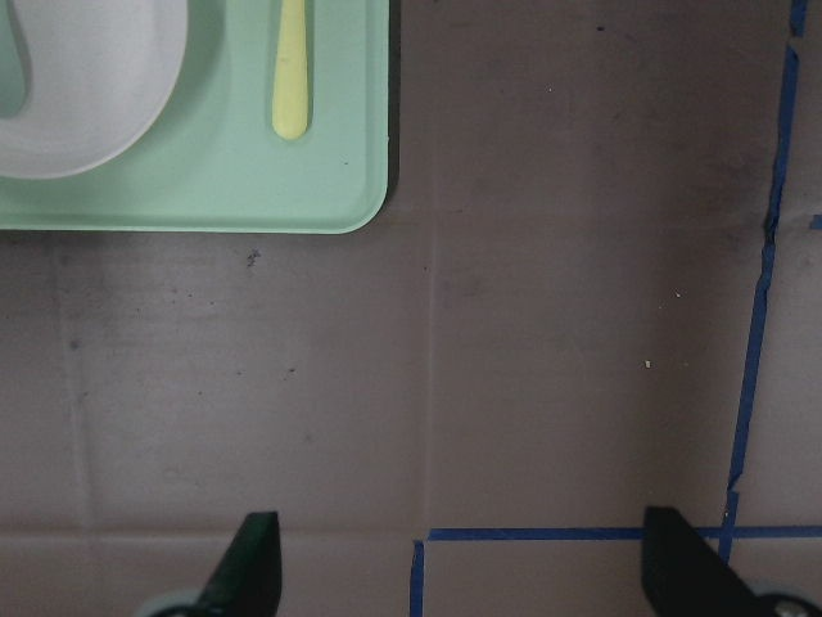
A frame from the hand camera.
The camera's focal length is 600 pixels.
| required vertical TCP shift to the plate @ [100, 58], wrist frame | up 192 mm |
| required vertical TCP shift to the tray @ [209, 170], wrist frame | up 125 mm |
| the tray along-axis offset from the fingertips | 241 mm |
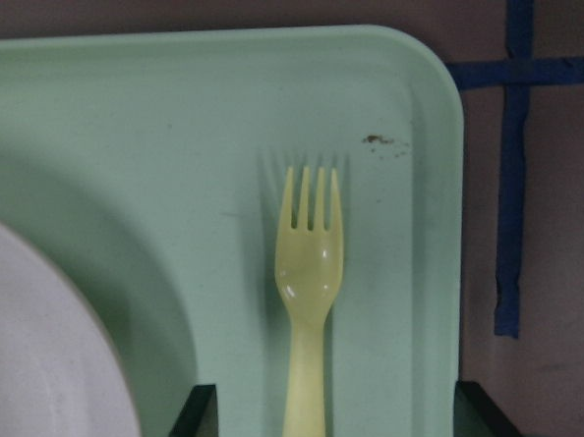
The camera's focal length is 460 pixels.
| required vertical TCP shift to the plate @ [58, 409], wrist frame | down 13 mm |
| required vertical TCP shift to the fork, wrist frame | up 50 mm |
| the fork along-axis offset from the fingertips | 18 mm |
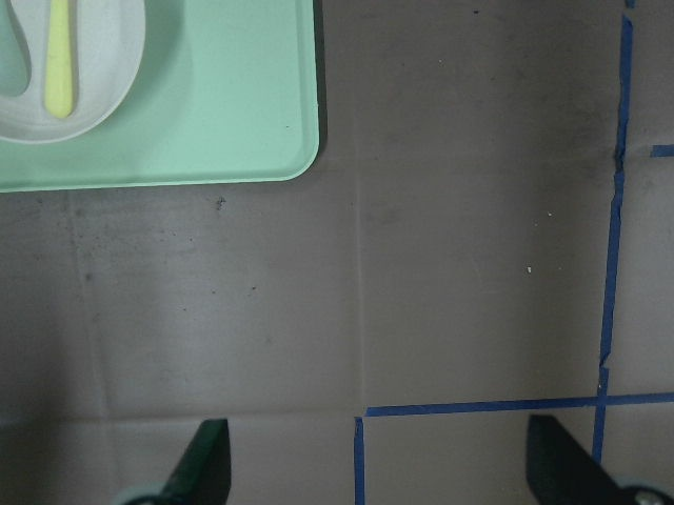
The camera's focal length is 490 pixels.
| required vertical TCP shift to the tray @ [218, 107], wrist frame | up 155 mm |
| the tray @ [218, 107] along-axis offset from the fingertips | 272 mm |
